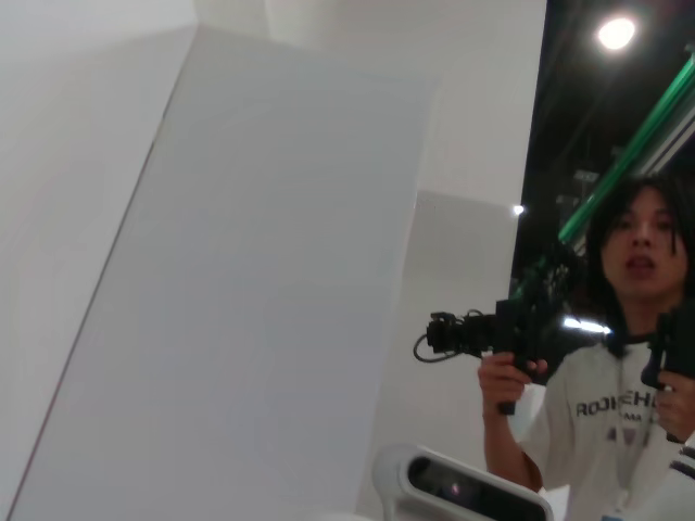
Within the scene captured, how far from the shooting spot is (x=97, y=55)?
29.84 inches

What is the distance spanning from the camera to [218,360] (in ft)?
2.775

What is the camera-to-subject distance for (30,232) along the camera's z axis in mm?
694

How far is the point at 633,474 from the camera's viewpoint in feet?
3.491

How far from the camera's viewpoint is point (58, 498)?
769mm

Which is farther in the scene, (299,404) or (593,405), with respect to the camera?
(593,405)

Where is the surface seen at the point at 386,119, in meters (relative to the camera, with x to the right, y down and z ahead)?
(0.070, -0.219, 1.007)

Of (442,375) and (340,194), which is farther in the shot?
(442,375)

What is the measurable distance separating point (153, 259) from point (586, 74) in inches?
157.47

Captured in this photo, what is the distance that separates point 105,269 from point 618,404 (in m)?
0.842

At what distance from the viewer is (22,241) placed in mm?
680

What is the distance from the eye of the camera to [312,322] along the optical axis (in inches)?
34.43

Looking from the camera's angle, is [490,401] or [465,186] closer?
[490,401]

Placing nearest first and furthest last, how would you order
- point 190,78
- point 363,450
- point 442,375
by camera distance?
point 363,450 < point 190,78 < point 442,375

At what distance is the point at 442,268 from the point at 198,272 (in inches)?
47.40

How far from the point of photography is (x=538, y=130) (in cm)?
496.5

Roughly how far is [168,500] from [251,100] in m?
0.574

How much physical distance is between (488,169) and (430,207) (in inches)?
9.40

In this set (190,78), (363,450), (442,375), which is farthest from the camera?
(442,375)

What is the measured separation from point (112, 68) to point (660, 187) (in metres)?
0.908

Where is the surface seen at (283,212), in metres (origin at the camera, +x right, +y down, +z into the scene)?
(-0.079, -0.073, 0.934)

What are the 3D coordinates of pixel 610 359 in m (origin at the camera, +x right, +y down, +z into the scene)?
(0.472, 0.168, 1.165)

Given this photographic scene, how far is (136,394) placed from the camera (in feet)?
2.695
